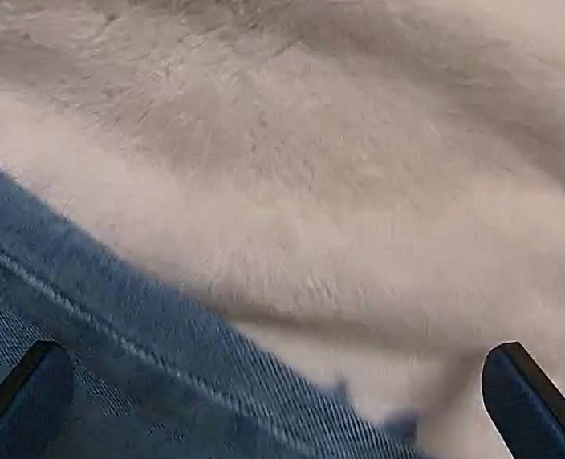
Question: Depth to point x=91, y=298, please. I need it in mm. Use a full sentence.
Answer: The depth of point x=91, y=298 is 112 mm.

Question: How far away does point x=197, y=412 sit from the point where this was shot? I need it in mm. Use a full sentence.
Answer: In camera coordinates, point x=197, y=412 has a depth of 117 mm.

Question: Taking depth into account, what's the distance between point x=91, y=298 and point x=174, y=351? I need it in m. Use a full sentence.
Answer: A string stretched from point x=91, y=298 to point x=174, y=351 would measure 0.024 m.

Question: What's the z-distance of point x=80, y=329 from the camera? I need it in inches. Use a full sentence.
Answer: Point x=80, y=329 appears at a camera distance of 4.4 in.

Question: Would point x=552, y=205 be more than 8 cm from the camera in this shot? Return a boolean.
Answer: True

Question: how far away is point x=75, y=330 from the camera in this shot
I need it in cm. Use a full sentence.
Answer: Measured from the camera, point x=75, y=330 is 11.3 cm away.

